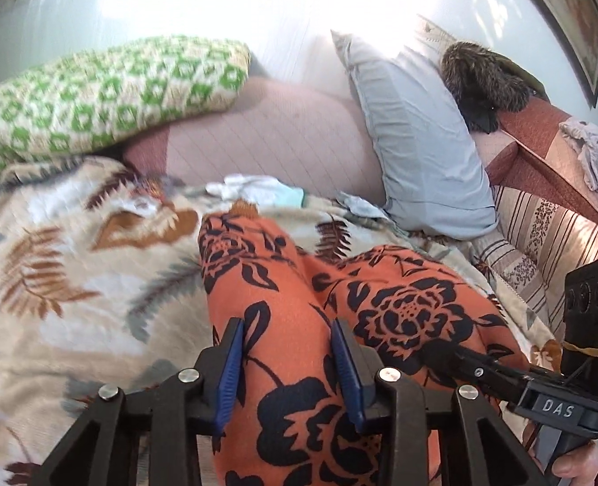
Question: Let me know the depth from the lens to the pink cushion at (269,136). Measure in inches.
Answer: 18.6

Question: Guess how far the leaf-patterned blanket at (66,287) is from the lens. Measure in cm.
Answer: 21.8

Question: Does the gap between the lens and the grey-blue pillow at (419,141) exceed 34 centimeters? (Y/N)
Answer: Y

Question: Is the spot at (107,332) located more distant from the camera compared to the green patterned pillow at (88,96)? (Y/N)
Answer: N

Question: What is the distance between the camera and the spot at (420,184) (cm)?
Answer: 45.5

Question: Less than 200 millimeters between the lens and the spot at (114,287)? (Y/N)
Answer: N

